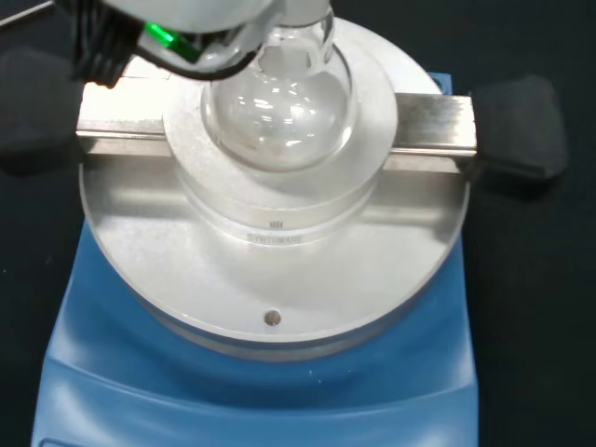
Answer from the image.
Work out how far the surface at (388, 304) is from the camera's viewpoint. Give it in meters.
about 0.192 m

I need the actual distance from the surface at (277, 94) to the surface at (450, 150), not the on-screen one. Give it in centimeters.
about 6.4 cm

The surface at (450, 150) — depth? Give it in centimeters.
about 19.3 cm

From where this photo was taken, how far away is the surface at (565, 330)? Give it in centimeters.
about 28.9 cm

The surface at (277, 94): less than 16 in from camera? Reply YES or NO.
YES

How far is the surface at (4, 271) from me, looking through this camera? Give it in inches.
about 10.8 in

